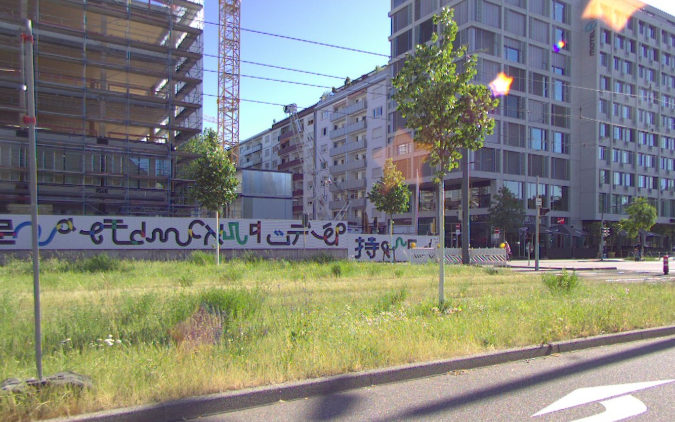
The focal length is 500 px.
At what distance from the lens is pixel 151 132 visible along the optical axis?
4884 centimetres

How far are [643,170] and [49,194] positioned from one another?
232 feet

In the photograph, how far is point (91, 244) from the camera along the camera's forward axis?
30.7 meters

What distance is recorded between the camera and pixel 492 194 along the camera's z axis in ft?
168

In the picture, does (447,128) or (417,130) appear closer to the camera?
(417,130)

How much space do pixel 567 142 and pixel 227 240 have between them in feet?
156

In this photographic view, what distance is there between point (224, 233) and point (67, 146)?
1460 cm

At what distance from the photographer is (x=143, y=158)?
4069 cm

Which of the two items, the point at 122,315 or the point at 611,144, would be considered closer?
the point at 122,315

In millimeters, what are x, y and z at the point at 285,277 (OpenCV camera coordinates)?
(-1794, 2167, 16728)

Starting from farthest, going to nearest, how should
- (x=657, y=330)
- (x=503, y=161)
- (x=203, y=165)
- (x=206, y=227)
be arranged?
(x=503, y=161), (x=206, y=227), (x=203, y=165), (x=657, y=330)

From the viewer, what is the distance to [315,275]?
17.4 metres

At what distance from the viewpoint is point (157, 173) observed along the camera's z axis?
129 feet

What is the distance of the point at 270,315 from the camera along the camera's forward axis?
8.35 meters

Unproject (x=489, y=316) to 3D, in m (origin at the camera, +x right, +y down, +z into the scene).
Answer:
(2.28, 1.53, 7.50)

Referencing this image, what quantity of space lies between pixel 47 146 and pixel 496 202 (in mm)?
40414

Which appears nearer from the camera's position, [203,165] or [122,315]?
[122,315]

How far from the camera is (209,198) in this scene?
21.9 metres

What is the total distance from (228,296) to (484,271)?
1356 cm

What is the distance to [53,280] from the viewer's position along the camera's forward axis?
1366 centimetres

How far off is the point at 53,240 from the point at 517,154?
48.0 m

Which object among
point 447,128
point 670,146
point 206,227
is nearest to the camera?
point 447,128

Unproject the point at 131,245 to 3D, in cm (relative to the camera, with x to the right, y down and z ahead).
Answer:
(-1330, 214, 3170)
